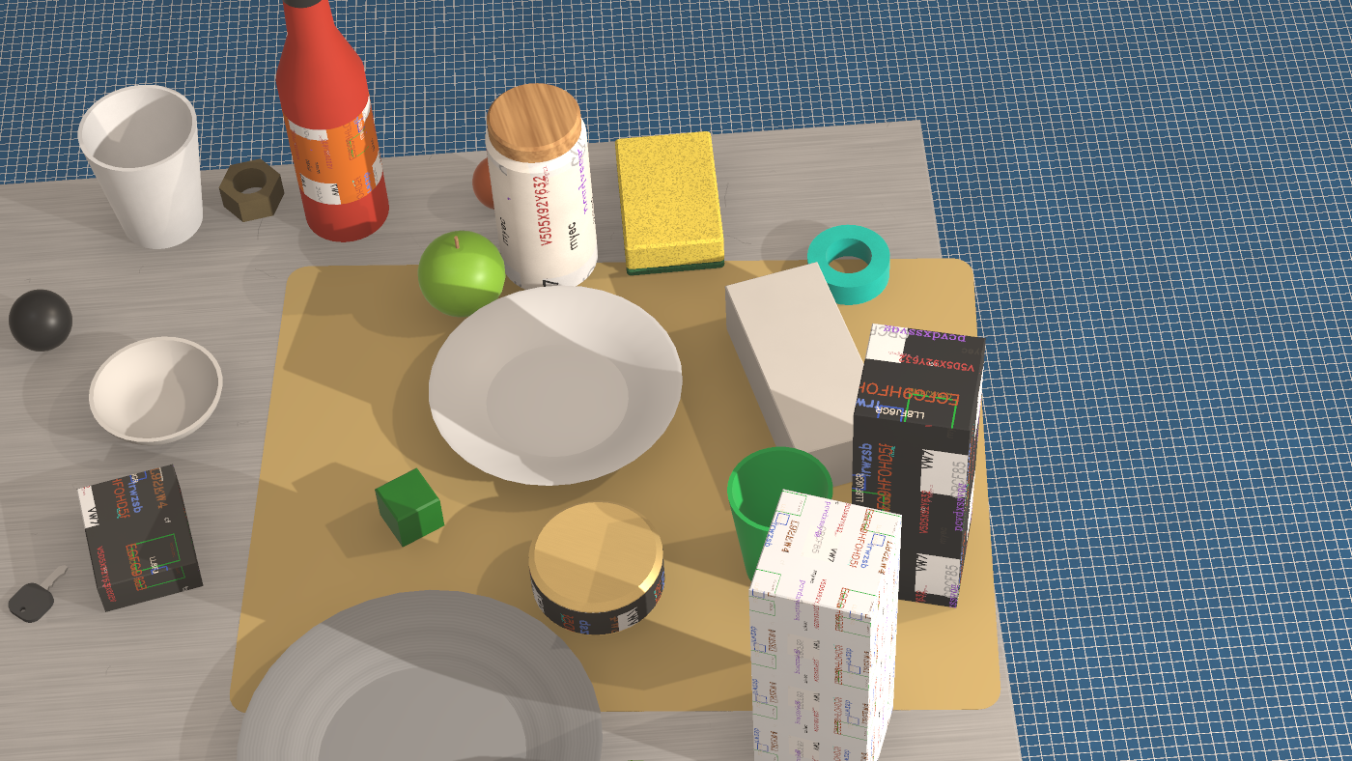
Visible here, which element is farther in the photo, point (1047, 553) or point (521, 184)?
point (1047, 553)

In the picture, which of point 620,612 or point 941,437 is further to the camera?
point 620,612

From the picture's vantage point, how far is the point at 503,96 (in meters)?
1.801

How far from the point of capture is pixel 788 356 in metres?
1.785

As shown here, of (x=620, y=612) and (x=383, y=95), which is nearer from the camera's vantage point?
(x=620, y=612)

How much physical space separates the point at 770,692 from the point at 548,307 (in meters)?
0.402

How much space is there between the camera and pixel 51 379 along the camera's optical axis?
1859 mm

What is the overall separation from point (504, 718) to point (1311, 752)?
3.913ft

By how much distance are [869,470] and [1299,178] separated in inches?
62.72

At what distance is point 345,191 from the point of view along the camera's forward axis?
1885 millimetres

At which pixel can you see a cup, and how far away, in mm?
(143,140), 1927 mm

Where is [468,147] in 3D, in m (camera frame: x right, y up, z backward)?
(-0.240, 0.270, -3.151)

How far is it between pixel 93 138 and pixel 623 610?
525 mm

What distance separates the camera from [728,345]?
185.3 cm

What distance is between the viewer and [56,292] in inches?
75.08

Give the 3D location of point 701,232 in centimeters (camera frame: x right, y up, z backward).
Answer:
(1.8, 10.2, -187.8)

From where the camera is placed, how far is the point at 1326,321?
9.651 feet

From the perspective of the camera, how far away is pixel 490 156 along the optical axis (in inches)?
70.82
